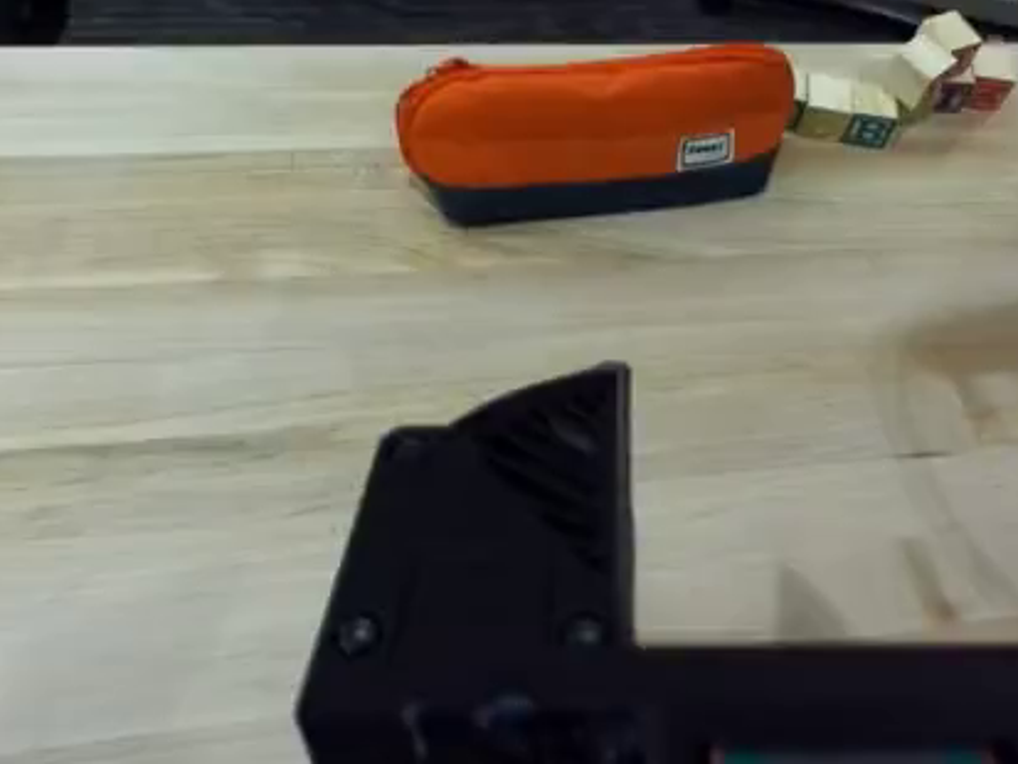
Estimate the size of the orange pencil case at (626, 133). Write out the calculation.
Real span ≈ 23.1 cm
Edges: (398, 146), (787, 124)
Span in the image = √((787 - 398)² + (146 - 124)²) = 390 px
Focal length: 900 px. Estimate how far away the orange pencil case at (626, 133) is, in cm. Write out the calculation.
Distance from the camera = focal length × real span / span in the image = 900 × 23.1 / 390 = 53.3 cm
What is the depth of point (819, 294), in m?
0.55
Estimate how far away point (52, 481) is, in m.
0.44
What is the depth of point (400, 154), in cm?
56.1
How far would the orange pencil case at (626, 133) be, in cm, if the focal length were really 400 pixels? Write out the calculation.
Distance from the camera = focal length × real span / span in the image = 400 × 23.1 / 390 = 23.7 cm
